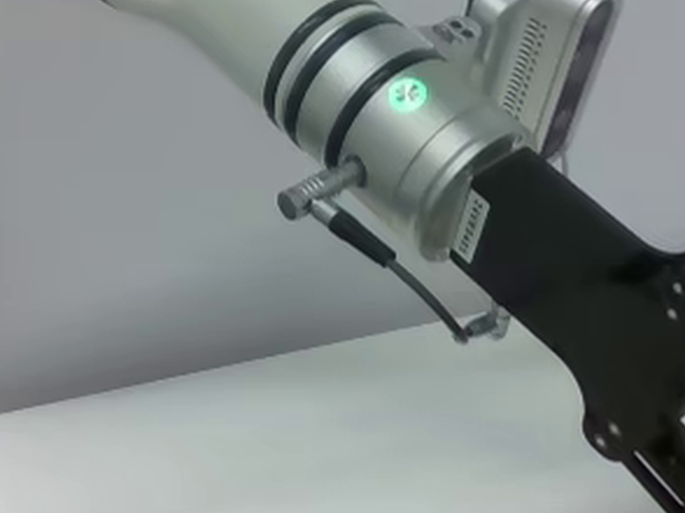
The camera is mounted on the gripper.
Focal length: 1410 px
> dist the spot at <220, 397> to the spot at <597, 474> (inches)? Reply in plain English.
Taking depth into account, the spot at <220, 397> and the spot at <597, 474> are 10.0 inches apart.
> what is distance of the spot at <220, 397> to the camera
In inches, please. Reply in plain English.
Looking through the camera, the spot at <220, 397> is about 30.3 inches away.
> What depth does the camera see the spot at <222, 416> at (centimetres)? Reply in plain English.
Relative to the camera, the spot at <222, 416> sits at a depth of 73.6 centimetres.
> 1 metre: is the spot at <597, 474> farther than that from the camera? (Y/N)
N
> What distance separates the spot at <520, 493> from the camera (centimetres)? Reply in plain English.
The z-distance from the camera to the spot at <520, 493> is 57.5 centimetres.
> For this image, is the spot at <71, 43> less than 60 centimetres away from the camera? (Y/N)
N
